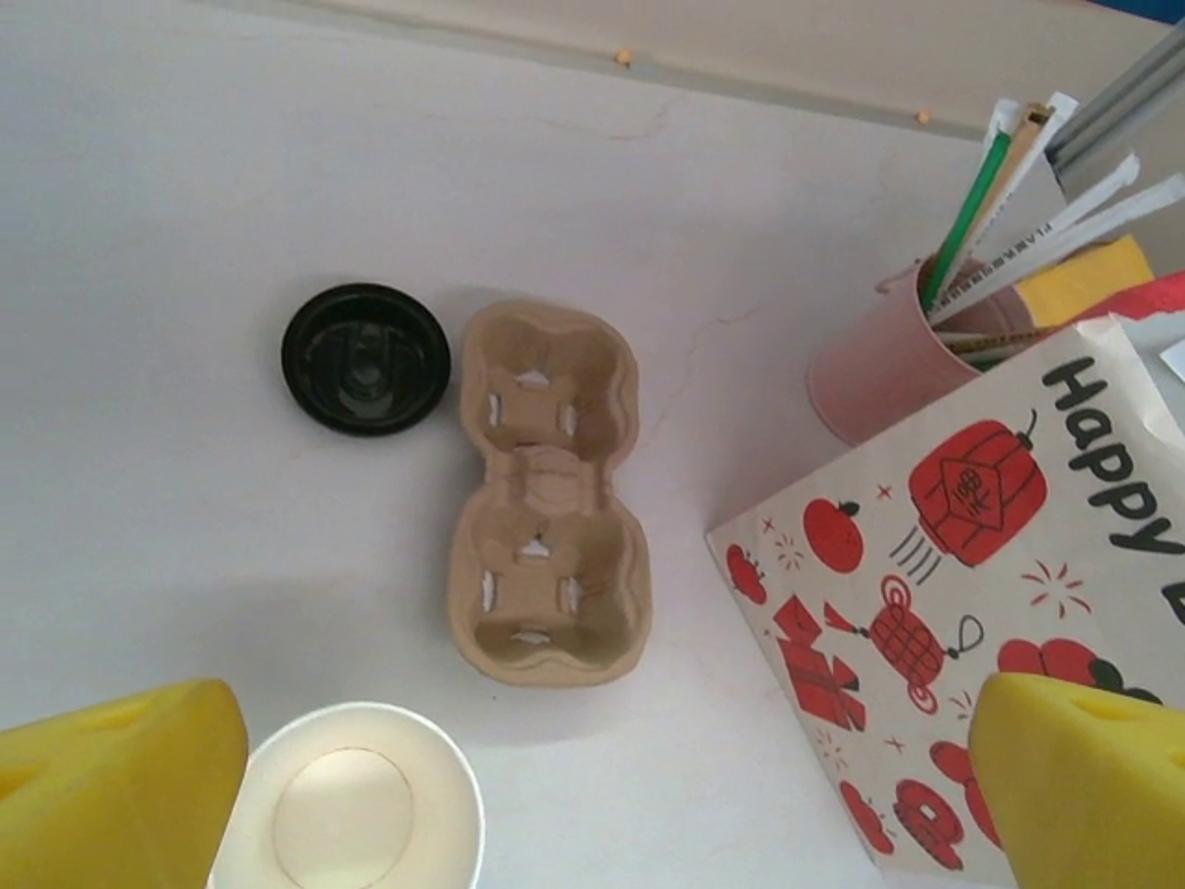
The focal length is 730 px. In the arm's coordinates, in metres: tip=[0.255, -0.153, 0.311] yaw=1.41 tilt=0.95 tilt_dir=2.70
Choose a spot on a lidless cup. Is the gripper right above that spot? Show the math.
Lidless cup: pixel (349, 815)
Going straight down, the gripper lands at: (389, 774)
Offset right in the image ≈ -0.016 m
Offset up in the image ≈ -0.018 m
Image right, in the arm's axes = (cos(yaw), sin(yaw)) = (cos(1.41), sin(1.41)) = (0.160, 0.987)
Image up, in the arm's axes = (-sin(yaw), cos(yaw)) = (-0.987, 0.160)
Move = offset right · image right + offset up · image up = -0.016 · (0.160, 0.987) + (-0.018) · (-0.987, 0.160) = (0.015, -0.019) m
New position = tip + move = (0.255, -0.153) + (0.015, -0.019) = (0.270, -0.172) m
Length of the move = √(0.015² + (-0.019)²) = 0.024 m
Lined up (within 0.02 m)? 0.024 ≥ 0.02, so no
